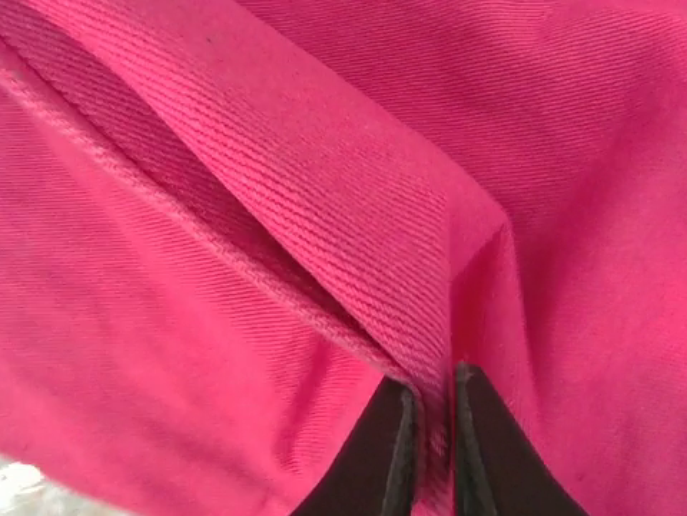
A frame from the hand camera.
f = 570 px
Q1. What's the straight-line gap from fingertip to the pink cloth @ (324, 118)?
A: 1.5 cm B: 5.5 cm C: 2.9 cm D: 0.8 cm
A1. B

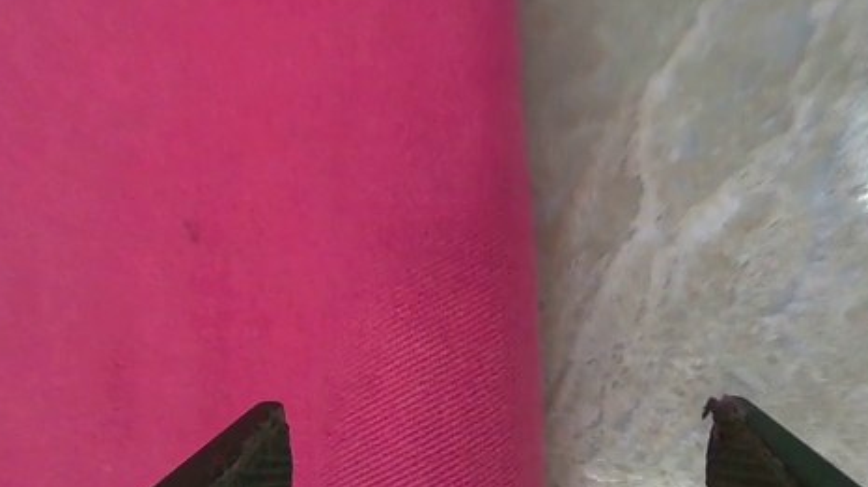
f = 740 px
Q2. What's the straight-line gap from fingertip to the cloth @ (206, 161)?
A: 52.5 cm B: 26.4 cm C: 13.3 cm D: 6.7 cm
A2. C

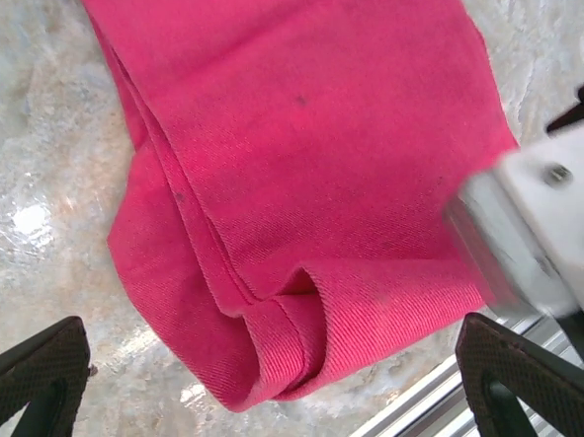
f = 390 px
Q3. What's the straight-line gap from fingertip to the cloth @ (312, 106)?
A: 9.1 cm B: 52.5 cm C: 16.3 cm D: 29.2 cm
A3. C

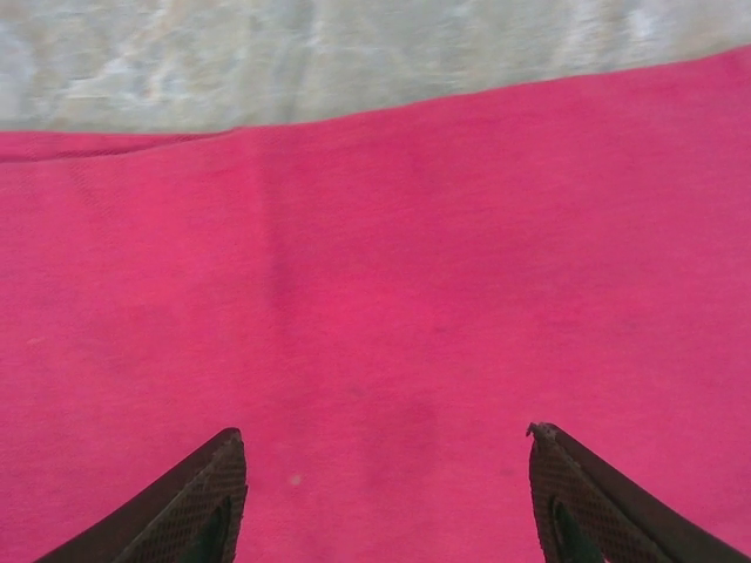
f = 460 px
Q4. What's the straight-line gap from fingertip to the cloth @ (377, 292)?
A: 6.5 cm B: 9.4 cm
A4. B

